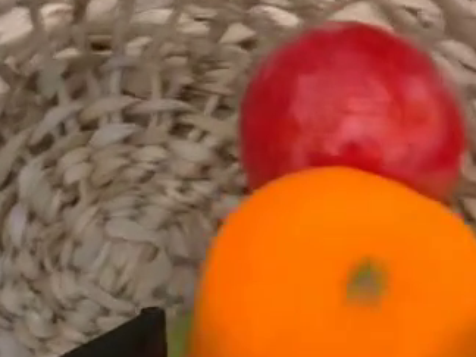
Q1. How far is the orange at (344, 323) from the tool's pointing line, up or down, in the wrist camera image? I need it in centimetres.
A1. up by 0.4 cm

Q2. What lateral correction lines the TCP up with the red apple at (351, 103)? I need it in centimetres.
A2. right by 0.7 cm

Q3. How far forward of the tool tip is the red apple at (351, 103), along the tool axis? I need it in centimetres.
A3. 5.4 cm

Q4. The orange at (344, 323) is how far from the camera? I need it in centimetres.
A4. 10.1 cm

